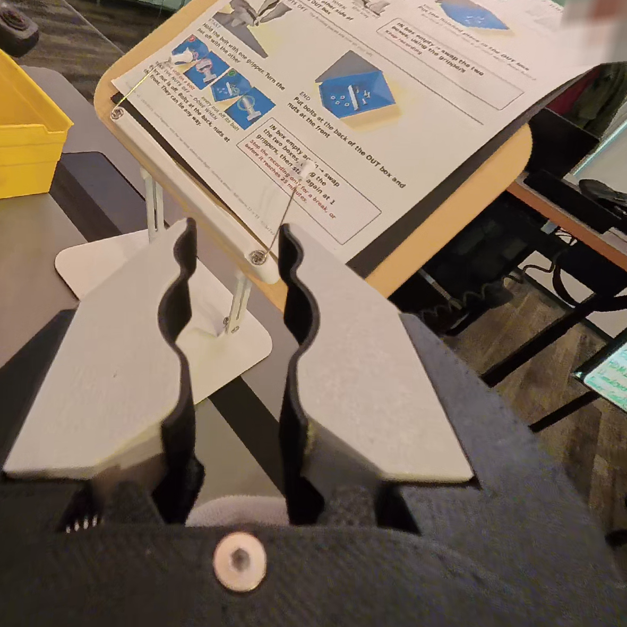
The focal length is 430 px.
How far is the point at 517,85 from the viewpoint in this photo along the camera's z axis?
1.128ft

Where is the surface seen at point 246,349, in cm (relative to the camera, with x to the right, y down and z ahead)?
(-8.1, 3.6, 47.4)

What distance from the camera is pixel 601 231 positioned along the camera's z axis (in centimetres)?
134.5

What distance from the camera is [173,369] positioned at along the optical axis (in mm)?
77

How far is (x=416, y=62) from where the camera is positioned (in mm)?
350

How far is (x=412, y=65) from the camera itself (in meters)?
0.35

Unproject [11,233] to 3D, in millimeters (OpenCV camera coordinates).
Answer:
(-329, -87, 404)

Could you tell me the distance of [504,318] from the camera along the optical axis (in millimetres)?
3596

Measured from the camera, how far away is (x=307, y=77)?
35.1cm

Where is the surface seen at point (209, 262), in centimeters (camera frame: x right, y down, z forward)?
(-14.3, -7.1, 54.3)

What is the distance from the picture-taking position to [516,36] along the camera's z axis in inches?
15.02

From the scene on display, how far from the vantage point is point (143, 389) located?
0.239ft
